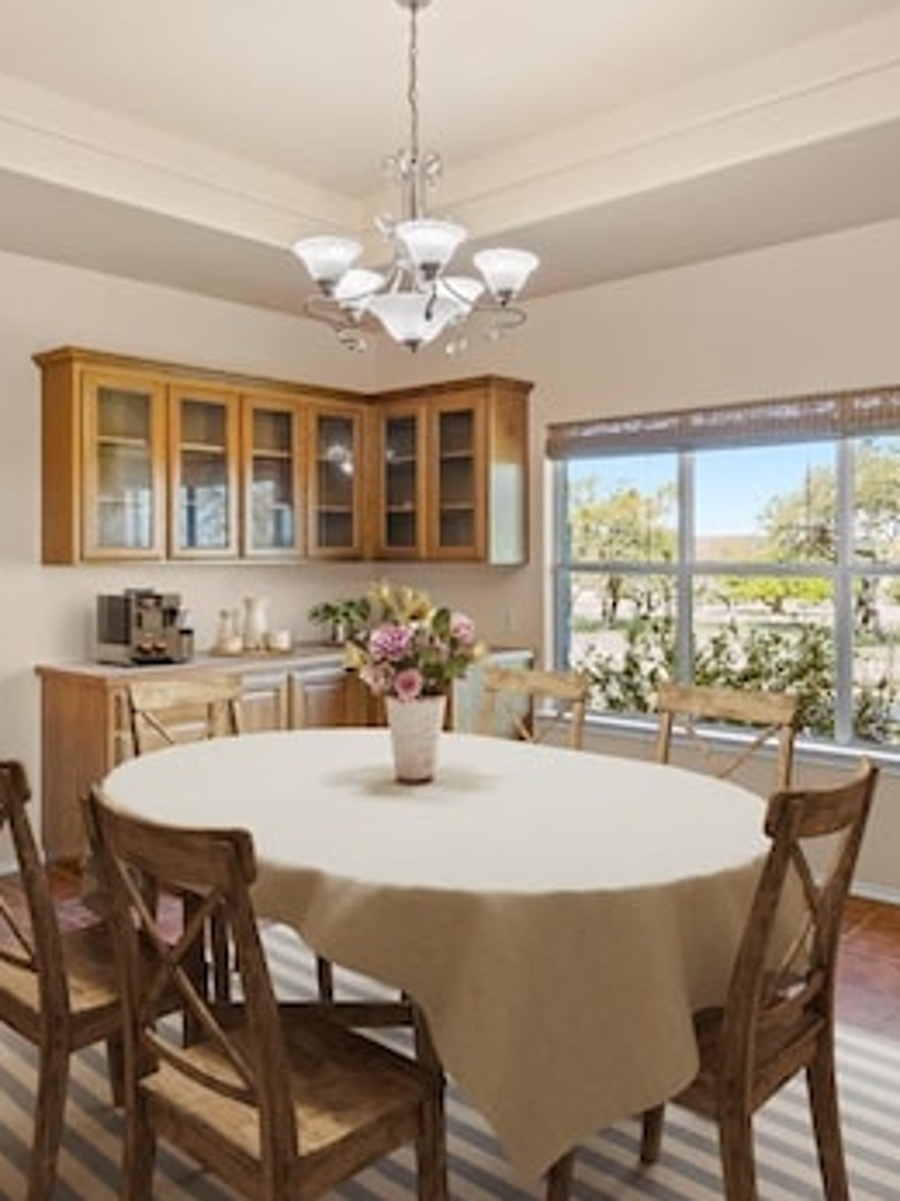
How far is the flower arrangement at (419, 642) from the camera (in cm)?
259.0
